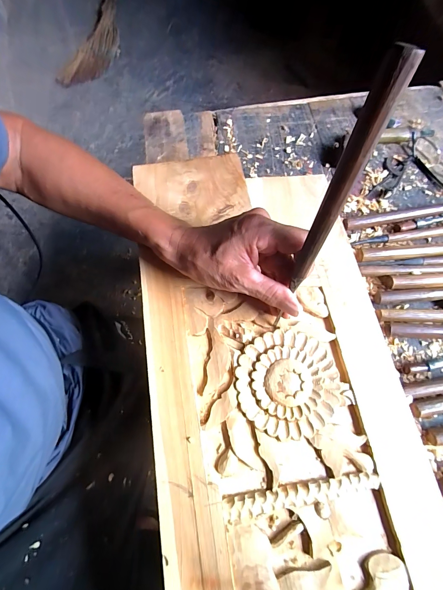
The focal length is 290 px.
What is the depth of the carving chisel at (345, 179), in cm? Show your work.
Edge pixels: (412, 45), (290, 288)
Real size ≈ 19.4 cm
Size in the image = √((412 − 290)² + (288 − 45)²) = 272 px
Depth = focal length × real size ÷ size in the image = 290 × 19.4 ÷ 272 = 20.7 cm
